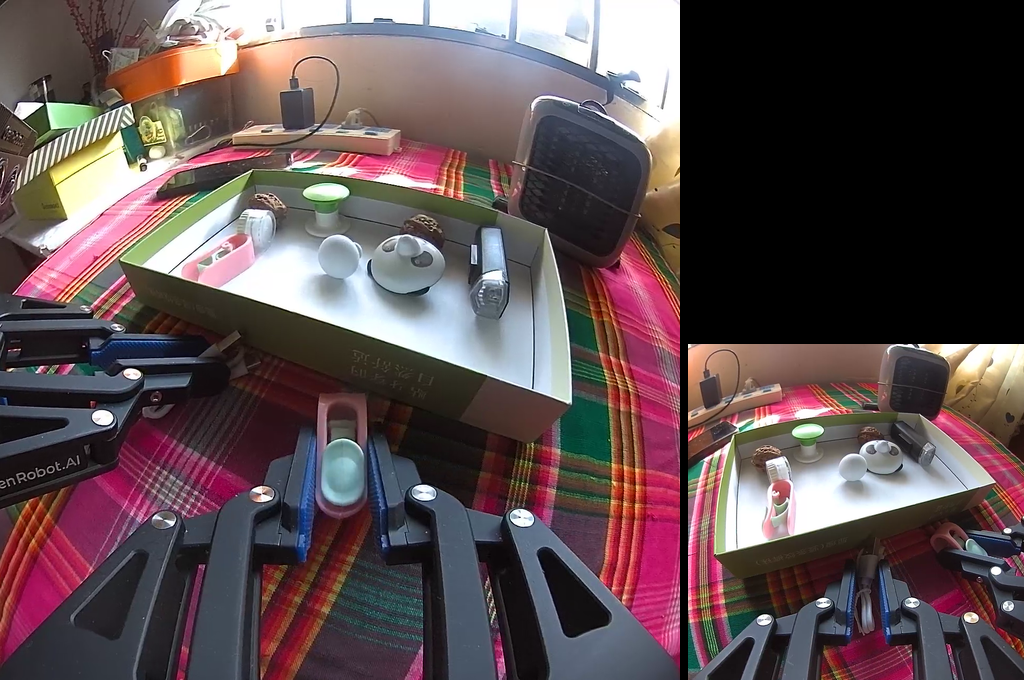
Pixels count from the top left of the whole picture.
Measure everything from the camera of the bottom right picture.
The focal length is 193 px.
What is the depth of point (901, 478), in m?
0.194
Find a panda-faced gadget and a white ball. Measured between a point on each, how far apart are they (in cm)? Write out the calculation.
Panda-faced gadget: at (881, 457), depth ~ 18.5 cm
White ball: at (852, 466), depth ~ 16.7 cm
Difference across the image ~ 3.1 cm
Depth difference = 18.5 - 16.7 = 1.8 cm
Total distance = sqrt(difference across the image**2 + depth difference**2) = sqrt(3.1**2 + 1.8**2) = 3.6 cm
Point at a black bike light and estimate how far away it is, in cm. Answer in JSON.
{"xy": [913, 447], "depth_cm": 20.6}
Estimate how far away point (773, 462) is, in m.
0.145
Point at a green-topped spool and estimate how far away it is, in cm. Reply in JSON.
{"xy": [807, 441], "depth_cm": 17.3}
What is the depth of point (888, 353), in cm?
21.2
